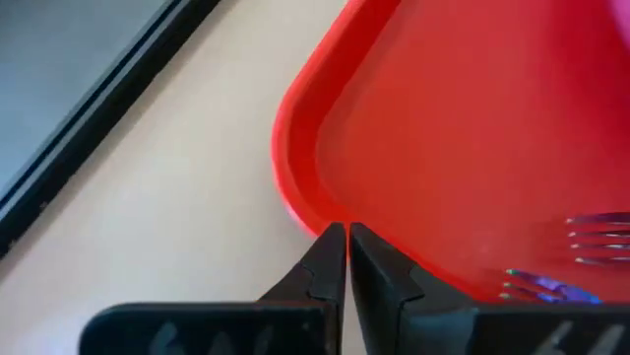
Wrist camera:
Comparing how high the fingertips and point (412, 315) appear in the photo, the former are higher.
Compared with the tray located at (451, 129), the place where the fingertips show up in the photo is lower.
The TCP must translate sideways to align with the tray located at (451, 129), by 0.07 m to the right.
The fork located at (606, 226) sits 0.15 m from the gripper's fingertips.
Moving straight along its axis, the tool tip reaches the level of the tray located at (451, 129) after 0.09 m.
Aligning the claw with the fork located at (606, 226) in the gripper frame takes 0.14 m to the right and 0.02 m down.
